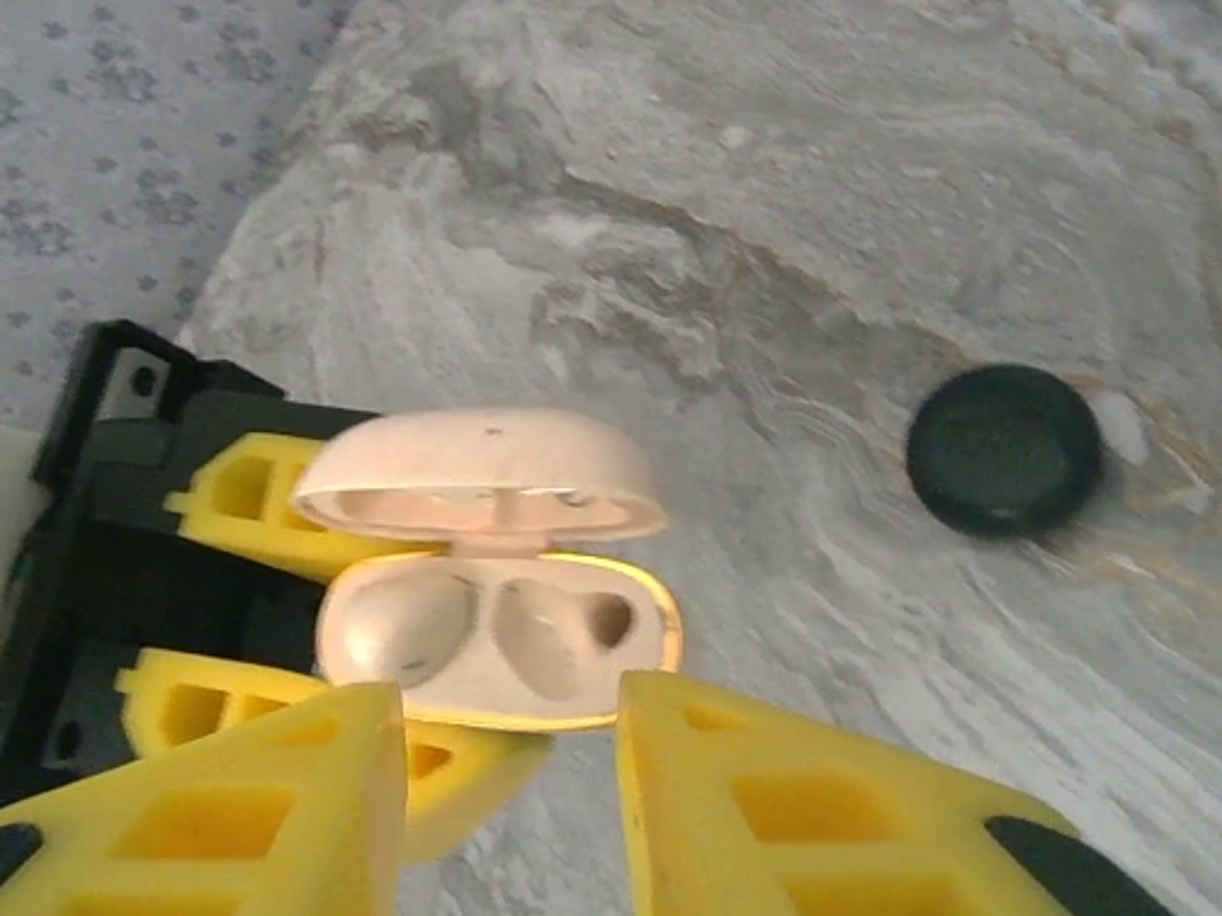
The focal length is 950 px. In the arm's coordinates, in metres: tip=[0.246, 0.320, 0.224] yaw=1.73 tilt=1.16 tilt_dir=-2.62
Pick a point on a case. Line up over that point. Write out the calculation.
Case: pixel (501, 630)
Spot straight below the gripper: (1057, 864)
Error right in the image ≈ -0.013 m
Error up in the image ≈ 0.014 m
Image right, in the arm's axes = (cos(yaw), sin(yaw)) = (cos(1.73), sin(1.73)) = (-0.159, 0.987)
Image up, in the arm's axes = (-sin(yaw), cos(yaw)) = (-0.987, -0.159)
Move = error right × image right + error up × image up = -0.013 × (-0.159, 0.987) + 0.014 × (-0.987, -0.159) = (-0.012, -0.015) m
Target = tip + move = (0.246, 0.320) + (-0.012, -0.015) = (0.234, 0.305) m
Length of the move = √((-0.012)² + (-0.015)²) = 0.019 m
Lined up before moving (within 0.02 m)? 0.019 < 0.02, so yes
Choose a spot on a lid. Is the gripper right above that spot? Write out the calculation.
Lid: pixel (533, 472)
Spot straight below the gripper: (1057, 864)
Error right in the image ≈ 0.004 m
Error up in the image ≈ 0.025 m
Image right, in the arm's axes = (cos(yaw), sin(yaw)) = (cos(1.73), sin(1.73)) = (-0.159, 0.987)
Image up, in the arm's axes = (-sin(yaw), cos(yaw)) = (-0.987, -0.159)
Move = error right × image right + error up × image up = 0.004 × (-0.159, 0.987) + 0.025 × (-0.987, -0.159) = (-0.025, 0.000) m
Target = tip + move = (0.246, 0.320) + (-0.025, 0.000) = (0.221, 0.320) m
Length of the move = √((-0.025)² + 0.000²) = 0.025 m
Lined up (within 0.02 m)? 0.025 ≥ 0.02, so no
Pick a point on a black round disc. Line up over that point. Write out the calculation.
Black round disc: pixel (1002, 440)
Spot straight below the gripper: (1057, 864)
Error right in the image ≈ 0.021 m (measured parallel to the ground, though from here the point appears left of the landing spot)
Error up in the image ≈ 0.097 m
Image right, in the arm's axes = (cos(yaw), sin(yaw)) = (cos(1.73), sin(1.73)) = (-0.159, 0.987)
Image up, in the arm's axes = (-sin(yaw), cos(yaw)) = (-0.987, -0.159)
Move = error right × image right + error up × image up = 0.021 × (-0.159, 0.987) + 0.097 × (-0.987, -0.159) = (-0.099, 0.005) m
Target = tip + move = (0.246, 0.320) + (-0.099, 0.005) = (0.147, 0.325) m
Length of the move = √((-0.099)² + 0.005²) = 0.099 m
Lined up before moving (within 0.02 m)? 0.099 ≥ 0.02, so no
